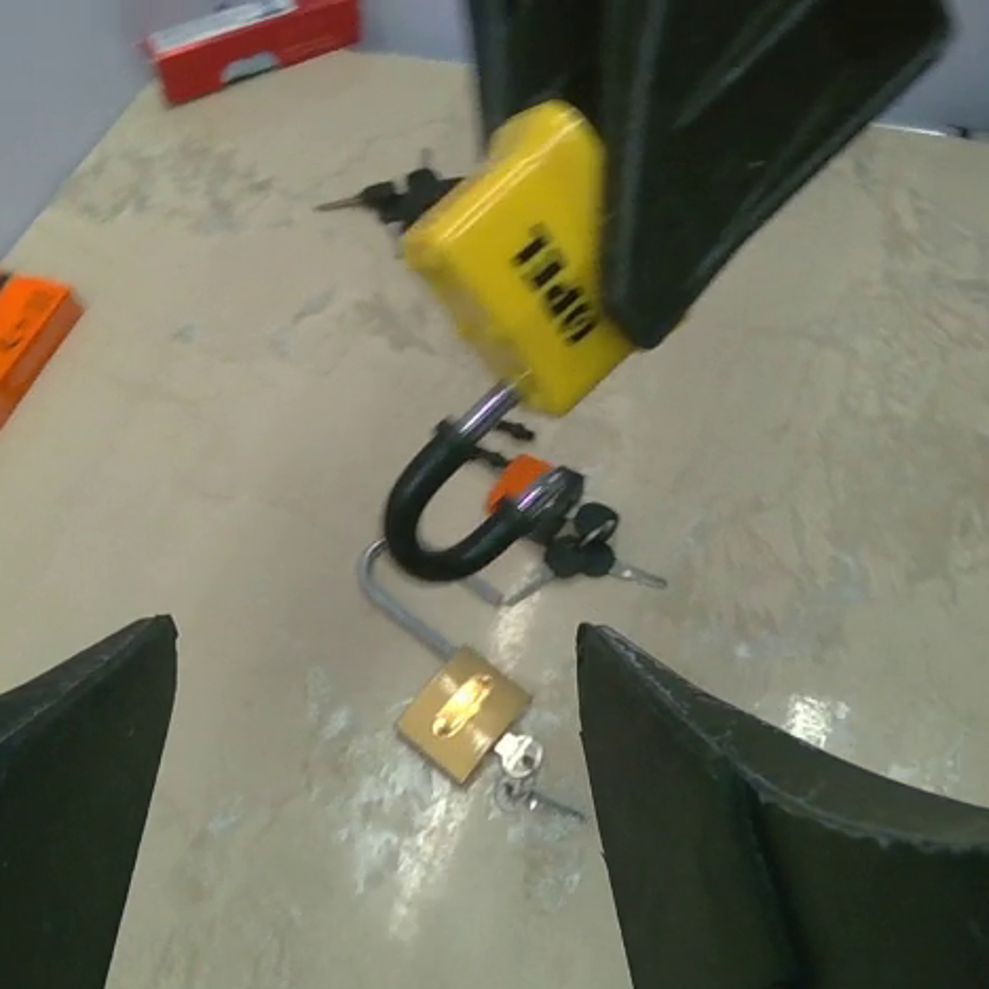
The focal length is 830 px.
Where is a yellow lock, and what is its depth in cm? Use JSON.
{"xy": [506, 248], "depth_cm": 14.5}
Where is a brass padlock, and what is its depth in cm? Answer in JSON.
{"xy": [463, 717], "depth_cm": 40.7}
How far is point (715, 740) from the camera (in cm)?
9.3
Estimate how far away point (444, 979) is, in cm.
36.5
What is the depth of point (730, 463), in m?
0.483
